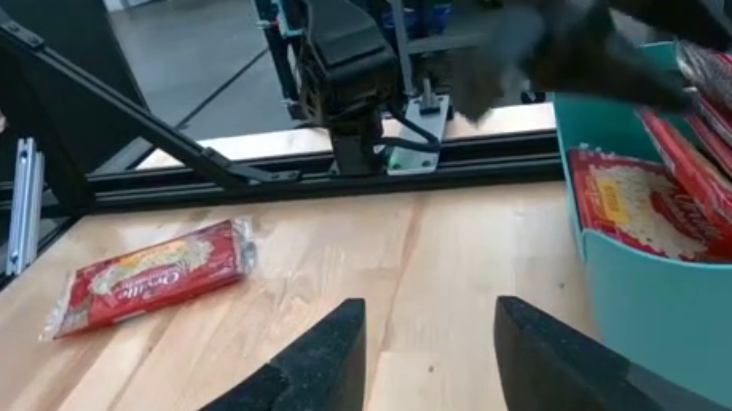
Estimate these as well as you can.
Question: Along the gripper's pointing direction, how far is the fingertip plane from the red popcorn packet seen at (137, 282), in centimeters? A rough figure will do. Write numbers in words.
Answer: Thirty-two centimetres.

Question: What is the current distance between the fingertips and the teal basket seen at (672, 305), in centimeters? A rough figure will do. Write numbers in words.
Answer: Sixteen centimetres.

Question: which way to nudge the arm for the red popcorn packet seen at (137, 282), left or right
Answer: Left.

